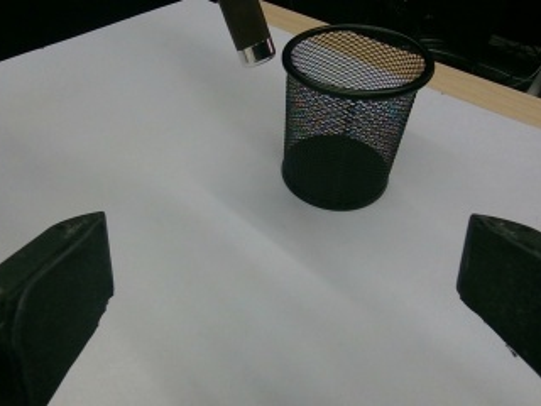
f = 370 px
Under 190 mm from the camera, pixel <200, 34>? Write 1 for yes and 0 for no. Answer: 0
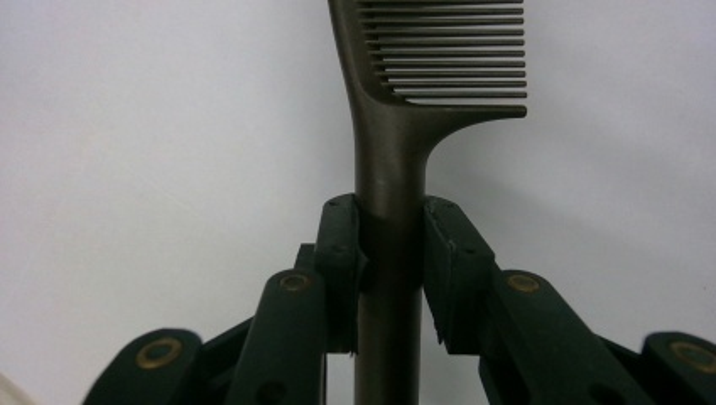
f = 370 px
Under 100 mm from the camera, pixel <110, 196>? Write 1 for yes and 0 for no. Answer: 0
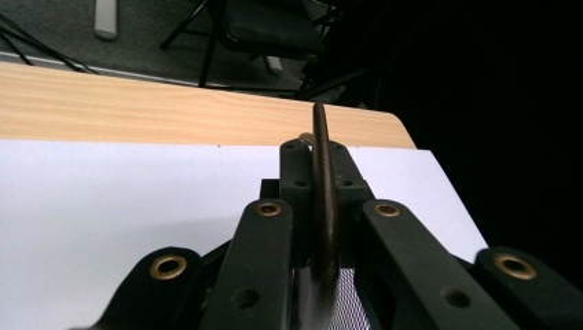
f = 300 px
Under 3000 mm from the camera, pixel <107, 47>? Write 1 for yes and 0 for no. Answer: 1
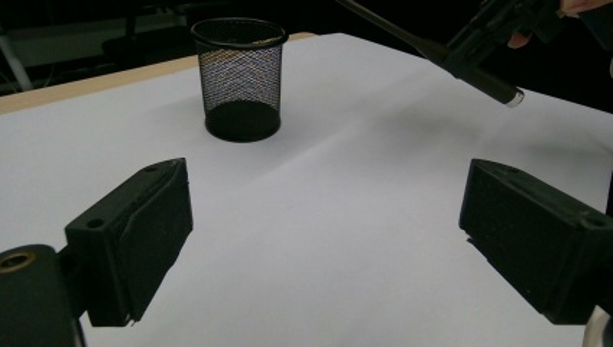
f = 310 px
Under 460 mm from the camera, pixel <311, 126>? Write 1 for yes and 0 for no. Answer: 1
